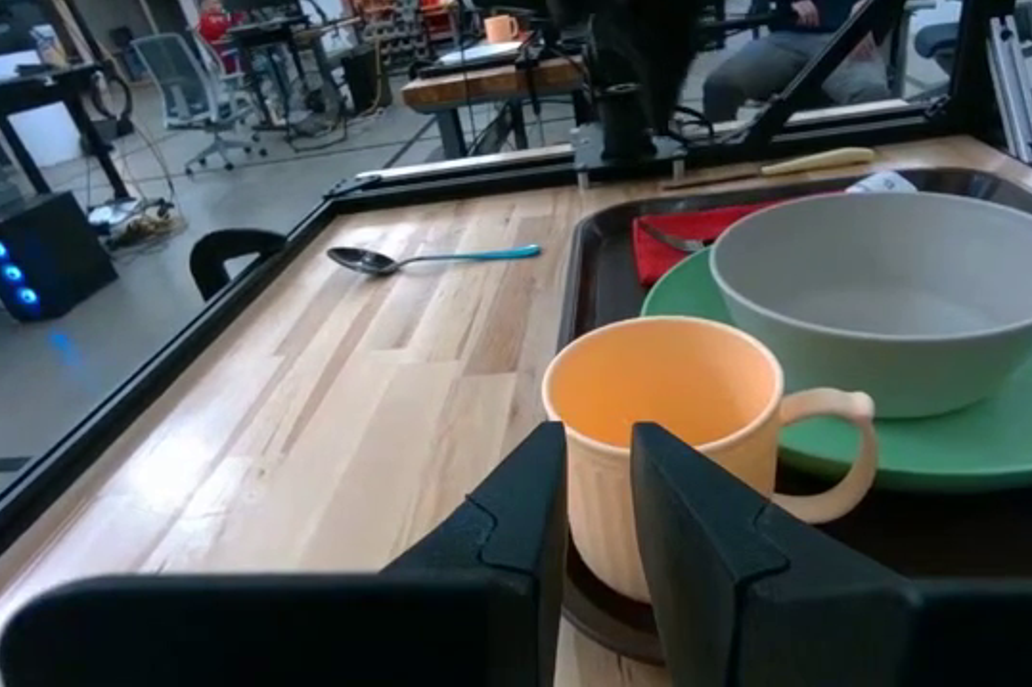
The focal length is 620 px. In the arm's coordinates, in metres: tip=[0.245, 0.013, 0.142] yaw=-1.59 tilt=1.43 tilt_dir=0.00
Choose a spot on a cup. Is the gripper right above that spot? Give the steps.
Cup: pixel (680, 372)
Going straight down, the gripper lands: below the image
Gap right in the image: about 0.033 m
Gap up in the image: about 0.133 m
Image right, in the arm's axes = (cos(yaw), sin(yaw)) = (cos(-1.59), sin(-1.59)) = (-0.019, -1.000)
Image up, in the arm's axes = (-sin(yaw), cos(yaw)) = (1.000, -0.019)
Move = gap right * image right + gap up * image up = 0.033 * (-0.019, -1.000) + 0.133 * (1.000, -0.019) = (0.132, -0.036) m
New position = tip + move = (0.245, 0.013) + (0.132, -0.036) = (0.377, -0.023) m
Length of the move = sqrt(0.132^2 + (-0.036)^2) = 0.137 m
Lined up (within 0.02 m)? 0.137 >= 0.02, so no
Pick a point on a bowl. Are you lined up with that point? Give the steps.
Bowl: pixel (900, 291)
Going straight down, the gripper lands: below the image
Gap right in the image: about 0.187 m
Gap up in the image: about 0.258 m
Image right, in the arm's axes = (cos(yaw), sin(yaw)) = (cos(-1.59), sin(-1.59)) = (-0.019, -1.000)
Image up, in the arm's axes = (-sin(yaw), cos(yaw)) = (1.000, -0.019)
Move = gap right * image right + gap up * image up = 0.187 * (-0.019, -1.000) + 0.258 * (1.000, -0.019) = (0.254, -0.192) m
New position = tip + move = (0.245, 0.013) + (0.254, -0.192) = (0.499, -0.179) m
Length of the move = sqrt(0.254^2 + (-0.192)^2) = 0.318 m
Lined up (within 0.02 m)? 0.318 >= 0.02, so no
